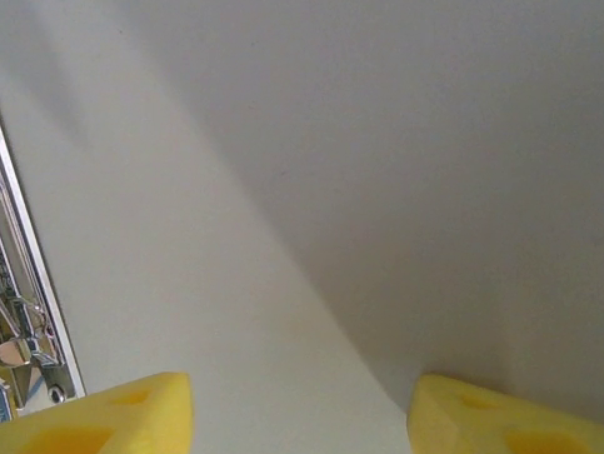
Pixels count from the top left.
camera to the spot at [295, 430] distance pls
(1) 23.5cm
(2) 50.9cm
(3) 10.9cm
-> (3)
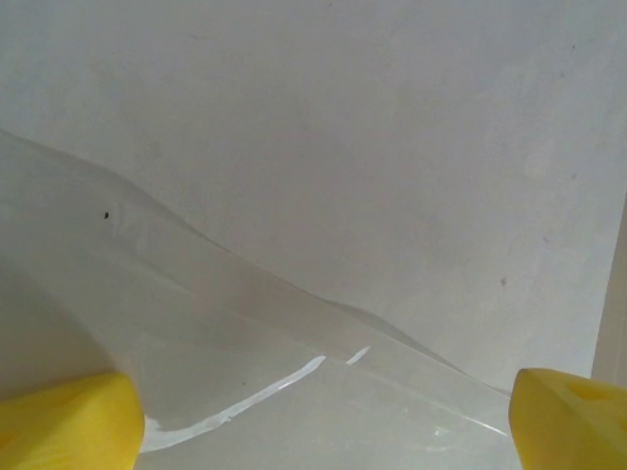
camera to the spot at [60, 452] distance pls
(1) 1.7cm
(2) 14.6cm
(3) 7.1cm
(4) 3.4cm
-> (3)
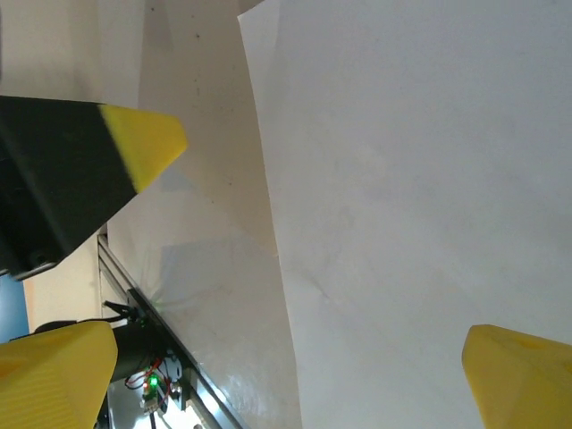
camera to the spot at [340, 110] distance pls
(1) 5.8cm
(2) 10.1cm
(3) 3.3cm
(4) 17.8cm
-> (4)
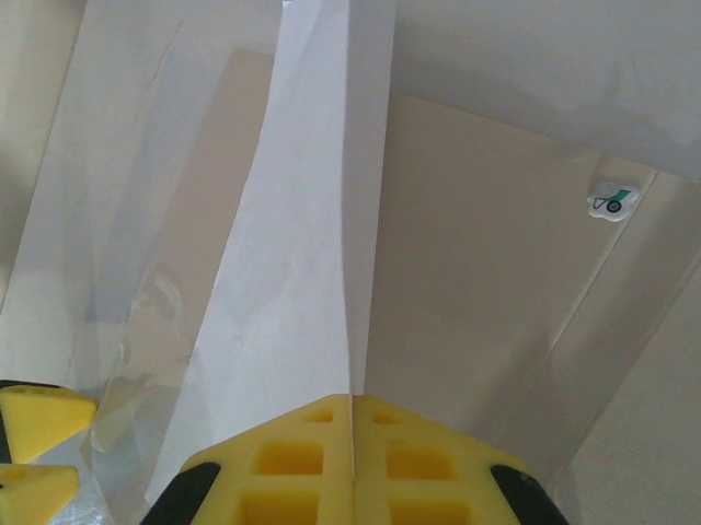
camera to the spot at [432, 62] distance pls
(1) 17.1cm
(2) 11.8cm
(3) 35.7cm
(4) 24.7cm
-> (1)
